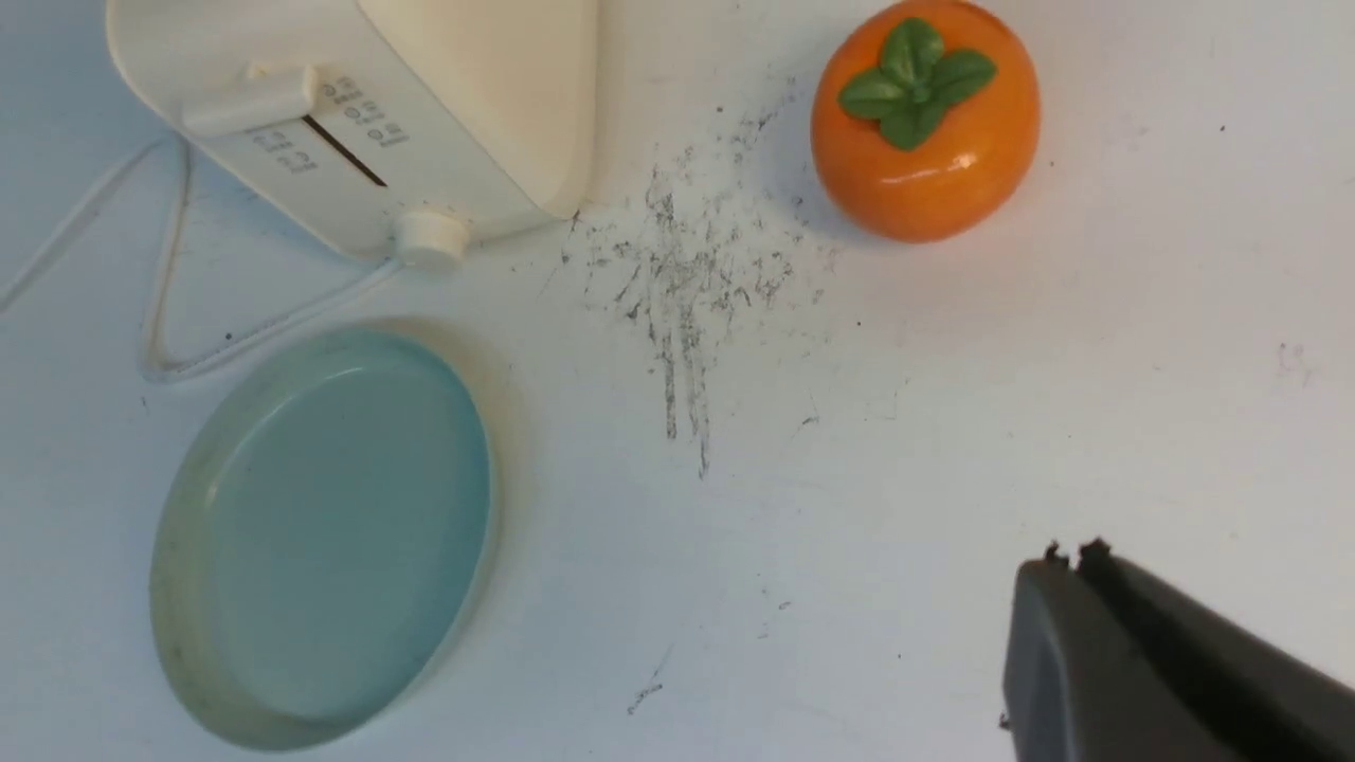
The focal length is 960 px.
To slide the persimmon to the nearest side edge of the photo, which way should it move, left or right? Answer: right
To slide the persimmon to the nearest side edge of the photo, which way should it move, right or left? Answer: right
